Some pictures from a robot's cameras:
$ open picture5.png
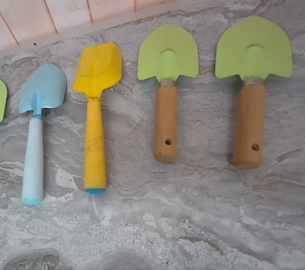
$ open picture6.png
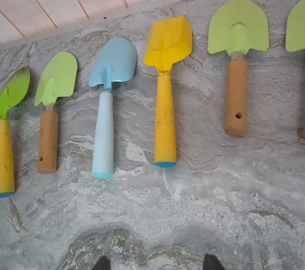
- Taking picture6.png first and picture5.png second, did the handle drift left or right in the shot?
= left
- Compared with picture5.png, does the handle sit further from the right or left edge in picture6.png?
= left
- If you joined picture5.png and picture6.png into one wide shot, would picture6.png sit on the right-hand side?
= no
